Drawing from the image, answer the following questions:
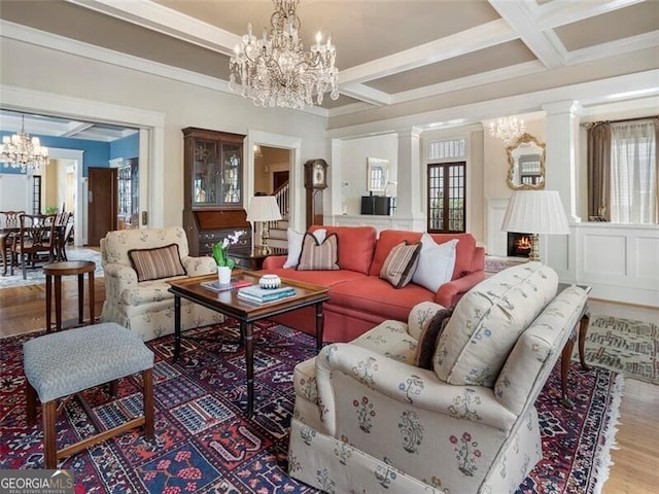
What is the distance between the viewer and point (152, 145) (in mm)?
4832

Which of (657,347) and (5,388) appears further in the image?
(657,347)

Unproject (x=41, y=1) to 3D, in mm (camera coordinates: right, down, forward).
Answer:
(-2508, -2140, 3307)

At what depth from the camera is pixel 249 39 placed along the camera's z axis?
9.69 ft

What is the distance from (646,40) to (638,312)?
115 inches

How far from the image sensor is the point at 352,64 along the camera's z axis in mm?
4785

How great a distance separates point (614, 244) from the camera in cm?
469

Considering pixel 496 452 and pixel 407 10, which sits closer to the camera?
pixel 496 452

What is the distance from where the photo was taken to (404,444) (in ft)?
4.43

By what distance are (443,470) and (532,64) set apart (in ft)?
16.5

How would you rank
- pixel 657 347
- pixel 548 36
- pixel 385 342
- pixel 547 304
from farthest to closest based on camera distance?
pixel 548 36 → pixel 657 347 → pixel 385 342 → pixel 547 304

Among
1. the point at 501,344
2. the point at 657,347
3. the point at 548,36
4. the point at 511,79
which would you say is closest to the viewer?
the point at 501,344

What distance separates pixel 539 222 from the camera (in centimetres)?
262

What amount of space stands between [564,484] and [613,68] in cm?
452

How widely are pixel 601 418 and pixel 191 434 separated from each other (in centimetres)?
223

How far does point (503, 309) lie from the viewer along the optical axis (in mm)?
1200

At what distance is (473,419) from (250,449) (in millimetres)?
1141

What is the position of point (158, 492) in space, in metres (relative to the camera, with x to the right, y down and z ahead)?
(-0.70, 1.00, 1.55)

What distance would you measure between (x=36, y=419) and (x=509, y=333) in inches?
94.9

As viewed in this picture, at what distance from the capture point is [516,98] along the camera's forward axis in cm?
491

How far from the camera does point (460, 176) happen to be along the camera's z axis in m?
9.30

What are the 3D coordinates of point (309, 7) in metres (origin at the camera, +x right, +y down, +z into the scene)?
(-0.18, -2.15, 3.41)

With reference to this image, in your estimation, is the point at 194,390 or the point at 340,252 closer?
the point at 194,390
